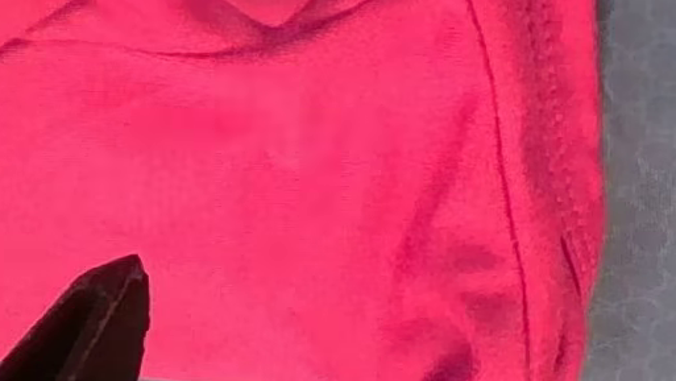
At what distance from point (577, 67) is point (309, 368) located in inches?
2.99

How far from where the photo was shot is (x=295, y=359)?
16.6 centimetres

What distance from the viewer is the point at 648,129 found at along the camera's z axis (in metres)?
0.153

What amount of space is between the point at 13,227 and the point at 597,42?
117 millimetres

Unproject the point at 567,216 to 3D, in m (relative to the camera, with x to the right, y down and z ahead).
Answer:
(0.041, 0.005, 0.152)

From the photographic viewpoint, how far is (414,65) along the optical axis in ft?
0.455

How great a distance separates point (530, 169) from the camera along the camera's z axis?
0.456 ft

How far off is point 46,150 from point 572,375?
10.8cm

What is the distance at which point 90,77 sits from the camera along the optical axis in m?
0.154

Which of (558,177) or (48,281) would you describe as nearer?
(558,177)

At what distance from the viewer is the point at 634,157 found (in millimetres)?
156

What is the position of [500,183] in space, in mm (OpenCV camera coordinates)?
(26, -1, 139)

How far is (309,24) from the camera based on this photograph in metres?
0.137

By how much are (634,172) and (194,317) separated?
8.9 cm

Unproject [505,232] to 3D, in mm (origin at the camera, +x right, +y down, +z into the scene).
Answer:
(28, 7, 140)

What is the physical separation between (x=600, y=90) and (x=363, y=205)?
0.047 m

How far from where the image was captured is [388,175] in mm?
151

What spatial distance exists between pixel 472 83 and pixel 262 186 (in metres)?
0.042

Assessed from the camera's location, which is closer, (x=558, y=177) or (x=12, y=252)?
(x=558, y=177)

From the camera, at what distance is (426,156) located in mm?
147
